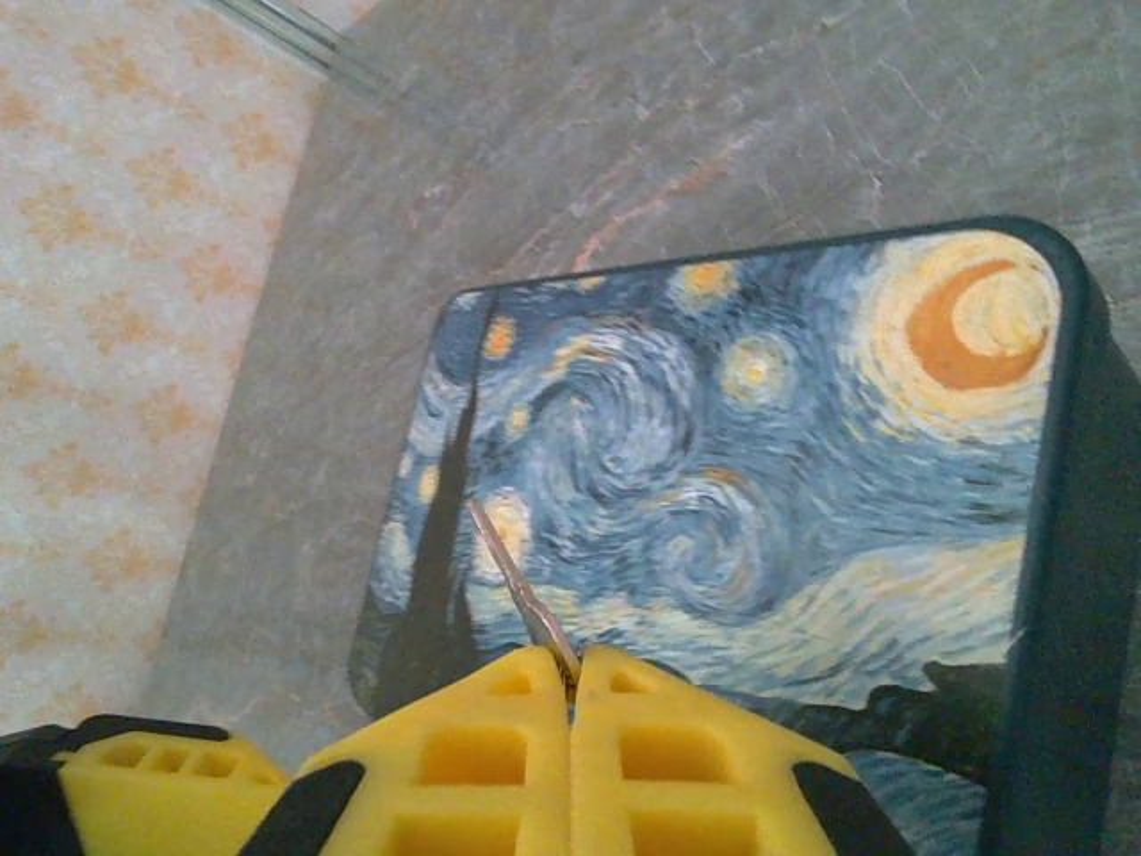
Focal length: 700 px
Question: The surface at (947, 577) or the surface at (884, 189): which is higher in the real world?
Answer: The surface at (947, 577) is higher.

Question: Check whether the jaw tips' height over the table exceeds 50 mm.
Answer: yep

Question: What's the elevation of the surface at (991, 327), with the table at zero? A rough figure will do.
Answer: It's 74 mm up.

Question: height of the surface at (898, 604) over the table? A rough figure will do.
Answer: Its height is 73 mm.

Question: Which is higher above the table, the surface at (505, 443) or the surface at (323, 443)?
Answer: The surface at (505, 443) is higher.

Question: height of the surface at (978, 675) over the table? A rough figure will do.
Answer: It's 73 mm up.

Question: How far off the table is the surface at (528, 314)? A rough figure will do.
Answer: Its height is 76 mm.

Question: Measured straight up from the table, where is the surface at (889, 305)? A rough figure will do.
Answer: Its height is 74 mm.

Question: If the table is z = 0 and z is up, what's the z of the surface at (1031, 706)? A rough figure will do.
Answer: It's 69 mm up.

